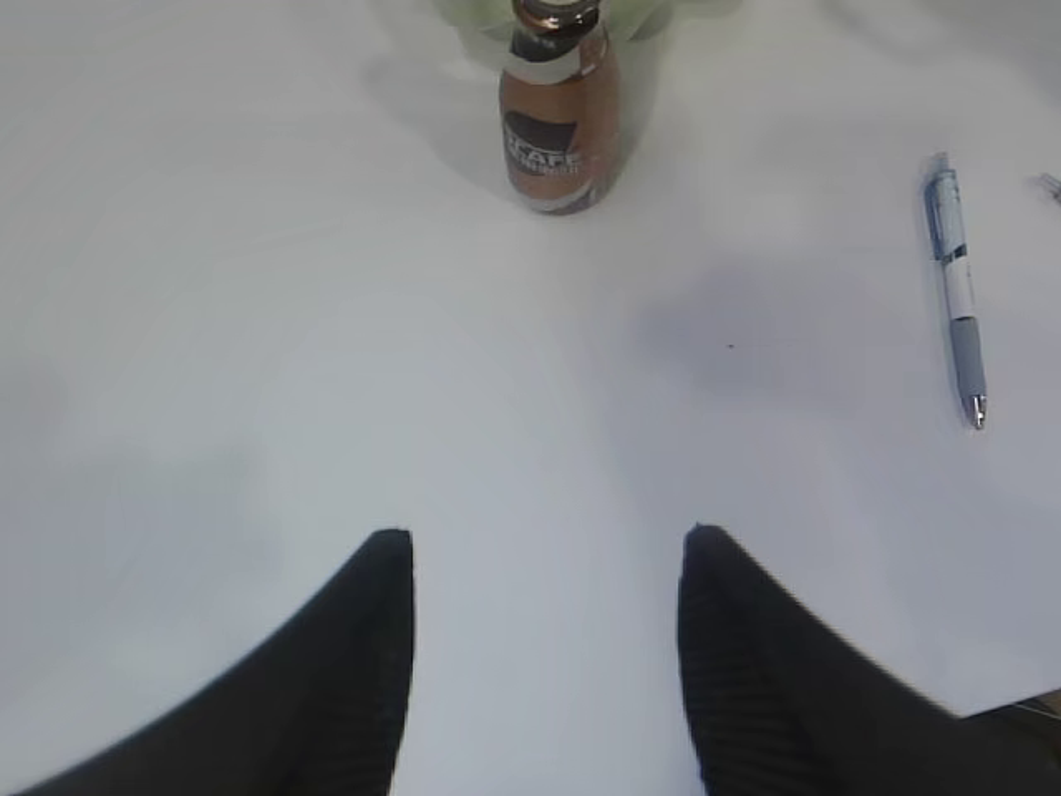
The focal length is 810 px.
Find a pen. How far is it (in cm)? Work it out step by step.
Position in the image: (945, 199)
Endpoints: (938, 157), (976, 428)
Size in pixels = sqrt((976 - 938)^2 + (428 - 157)^2) = 274 px
Physical size: about 14.9 cm
Depth = focal length * physical size / size in pixels = 810 * 14.9 / 274 = 44.0 cm
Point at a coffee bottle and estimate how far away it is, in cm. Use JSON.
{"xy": [561, 73], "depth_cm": 33.6}
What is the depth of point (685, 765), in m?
0.37
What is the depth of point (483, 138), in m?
0.46
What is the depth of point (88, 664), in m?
0.39
